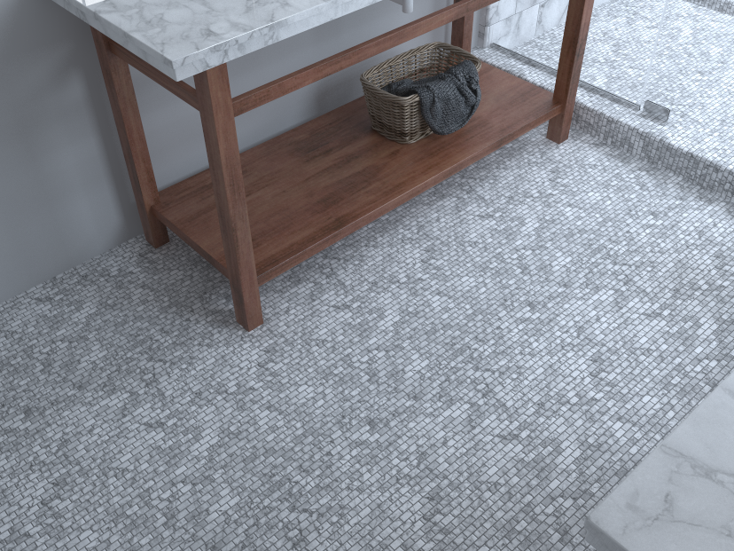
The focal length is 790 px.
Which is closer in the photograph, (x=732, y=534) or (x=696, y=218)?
(x=732, y=534)

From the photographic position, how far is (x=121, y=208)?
2.47 m

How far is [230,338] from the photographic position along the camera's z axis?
2.21 metres

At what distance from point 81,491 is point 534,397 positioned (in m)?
1.15

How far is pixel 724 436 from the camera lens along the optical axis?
40.4 inches

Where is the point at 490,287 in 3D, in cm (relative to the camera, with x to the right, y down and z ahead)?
(37, 3, 236)

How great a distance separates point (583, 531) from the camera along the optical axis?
1760 millimetres

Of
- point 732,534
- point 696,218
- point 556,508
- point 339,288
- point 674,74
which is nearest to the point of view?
point 732,534

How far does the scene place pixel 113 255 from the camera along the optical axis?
2490 mm

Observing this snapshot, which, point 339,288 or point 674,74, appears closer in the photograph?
point 339,288

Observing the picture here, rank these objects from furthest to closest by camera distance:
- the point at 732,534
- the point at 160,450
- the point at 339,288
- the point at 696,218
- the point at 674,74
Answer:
the point at 674,74
the point at 696,218
the point at 339,288
the point at 160,450
the point at 732,534

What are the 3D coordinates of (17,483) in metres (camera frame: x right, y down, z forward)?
(-0.84, 0.50, 1.86)

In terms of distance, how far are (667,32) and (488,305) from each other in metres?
3.33

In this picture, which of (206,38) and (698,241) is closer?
(206,38)

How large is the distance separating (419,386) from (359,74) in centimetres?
133

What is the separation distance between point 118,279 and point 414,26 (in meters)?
1.16

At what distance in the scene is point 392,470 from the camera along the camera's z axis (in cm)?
188

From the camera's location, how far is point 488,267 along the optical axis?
2.43 m

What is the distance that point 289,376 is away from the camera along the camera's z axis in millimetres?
2107

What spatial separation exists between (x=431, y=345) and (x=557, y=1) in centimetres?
388

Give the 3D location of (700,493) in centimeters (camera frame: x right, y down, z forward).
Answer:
(41, 27, 96)

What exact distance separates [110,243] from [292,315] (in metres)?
0.68

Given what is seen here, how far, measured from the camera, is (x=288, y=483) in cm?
186
